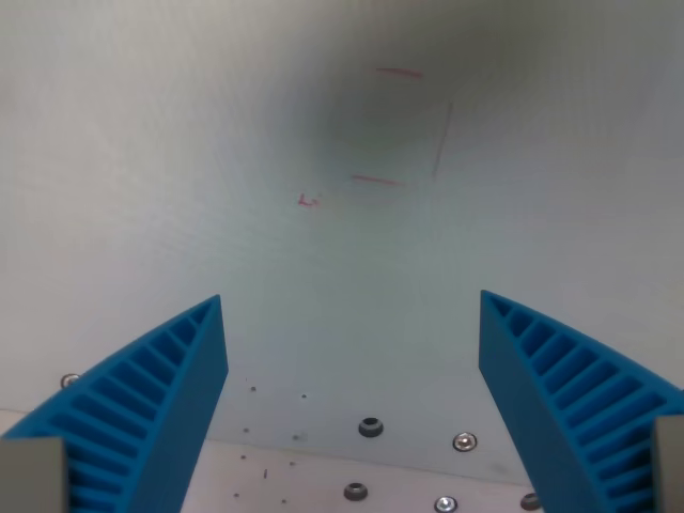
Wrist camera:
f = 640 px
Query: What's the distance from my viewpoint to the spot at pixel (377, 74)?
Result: Approximately 37.0 centimetres.
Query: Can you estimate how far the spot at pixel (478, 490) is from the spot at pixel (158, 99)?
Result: Looks like 35.7 centimetres.
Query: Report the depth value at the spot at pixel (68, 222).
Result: The depth is 40.8 centimetres.
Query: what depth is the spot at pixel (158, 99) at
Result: 37.6 centimetres, roughly.
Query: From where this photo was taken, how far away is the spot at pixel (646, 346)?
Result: 44.8 centimetres.
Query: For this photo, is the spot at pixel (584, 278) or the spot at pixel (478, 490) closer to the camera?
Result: That would be the spot at pixel (584, 278).
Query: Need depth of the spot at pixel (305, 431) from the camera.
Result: Roughly 47.4 centimetres.
